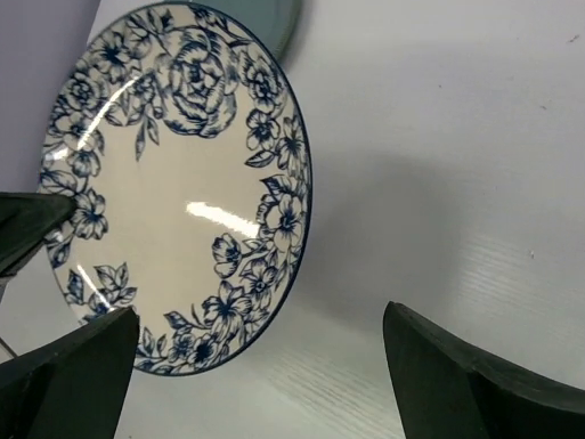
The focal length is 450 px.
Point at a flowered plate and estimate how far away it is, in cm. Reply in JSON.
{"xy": [176, 144], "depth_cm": 27.9}
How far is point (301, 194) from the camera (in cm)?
22.1
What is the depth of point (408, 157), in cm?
36.1
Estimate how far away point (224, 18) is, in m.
0.23
